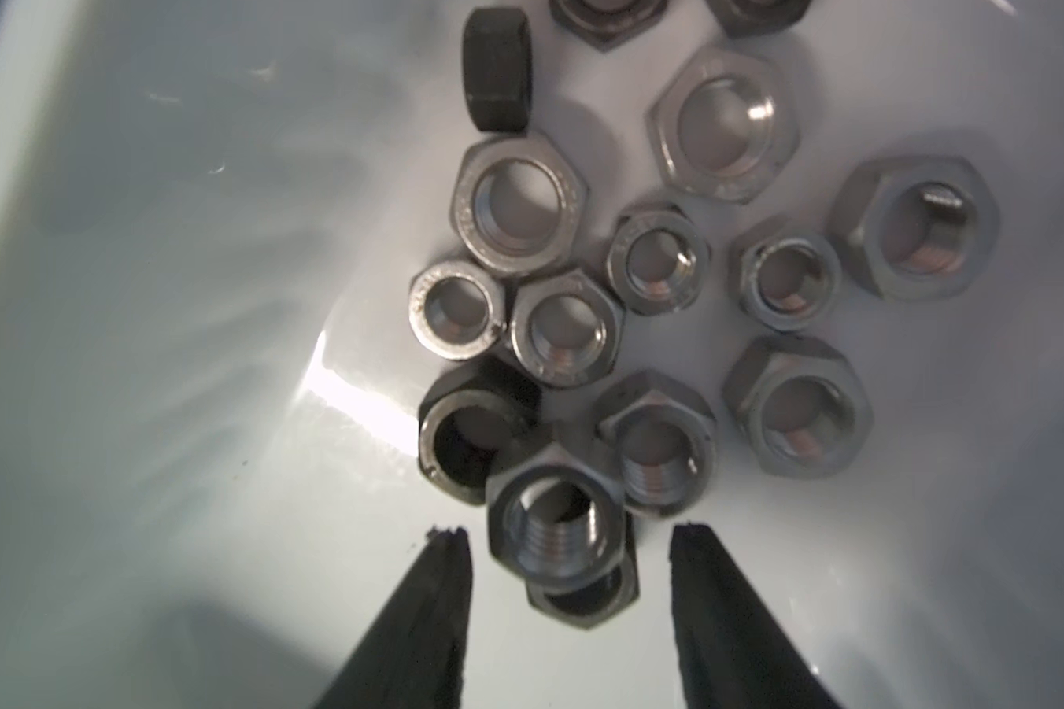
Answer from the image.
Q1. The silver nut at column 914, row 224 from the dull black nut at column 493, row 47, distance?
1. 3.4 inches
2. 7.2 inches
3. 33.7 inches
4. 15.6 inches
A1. 1

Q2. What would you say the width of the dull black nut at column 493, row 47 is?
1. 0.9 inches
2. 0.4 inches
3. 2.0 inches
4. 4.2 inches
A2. 2

